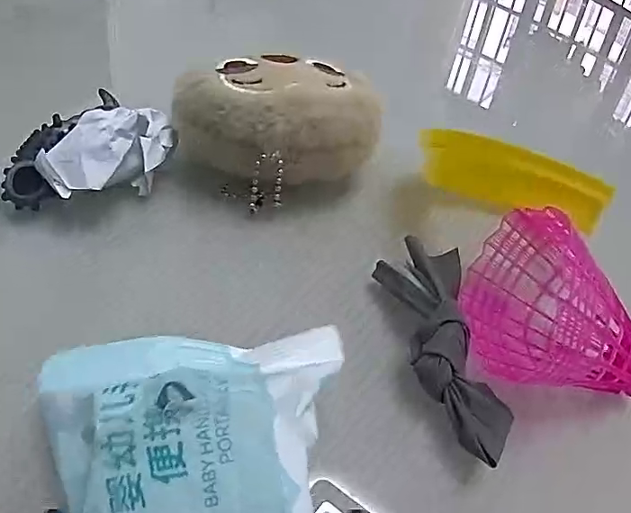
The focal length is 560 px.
**Question:** Depth estimate for the spot at pixel [13, 449], please. Report lengths in mm. Answer in JSON.
**Answer:** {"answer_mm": 120}

**Question:** Depth estimate for the spot at pixel [277, 220], please. Report lengths in mm. Answer in JSON.
**Answer:** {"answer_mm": 195}

**Question:** Depth estimate for the spot at pixel [216, 211], please. Report lengths in mm. Answer in JSON.
**Answer:** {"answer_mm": 195}

**Question:** Depth estimate for the spot at pixel [223, 49], please. Report lengths in mm. Answer in JSON.
**Answer:** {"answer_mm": 296}

**Question:** Depth estimate for the spot at pixel [137, 166], please. Report lengths in mm. Answer in JSON.
**Answer:** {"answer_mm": 183}

**Question:** Depth estimate for the spot at pixel [379, 13], please. Report lengths in mm. Answer in JSON.
**Answer:** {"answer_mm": 386}

**Question:** Find the depth of the spot at pixel [428, 44]. Report lengths in mm. Answer in JSON.
**Answer:** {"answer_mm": 353}

